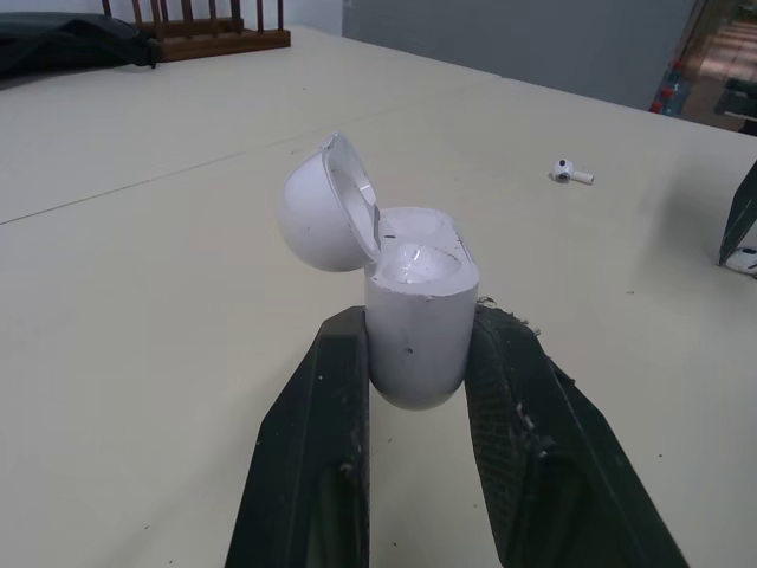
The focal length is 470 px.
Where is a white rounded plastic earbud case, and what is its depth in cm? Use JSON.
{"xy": [421, 272], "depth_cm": 8.1}
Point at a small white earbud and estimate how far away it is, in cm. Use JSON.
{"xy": [563, 172], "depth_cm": 32.8}
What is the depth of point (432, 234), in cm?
9.0
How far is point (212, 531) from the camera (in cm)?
12.0
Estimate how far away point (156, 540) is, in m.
0.118
